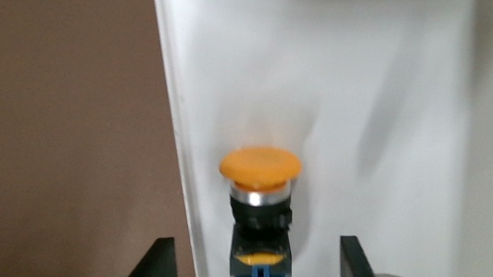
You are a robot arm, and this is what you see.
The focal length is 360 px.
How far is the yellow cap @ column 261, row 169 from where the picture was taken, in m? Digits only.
0.177
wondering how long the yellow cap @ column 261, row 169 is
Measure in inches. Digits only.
1.6
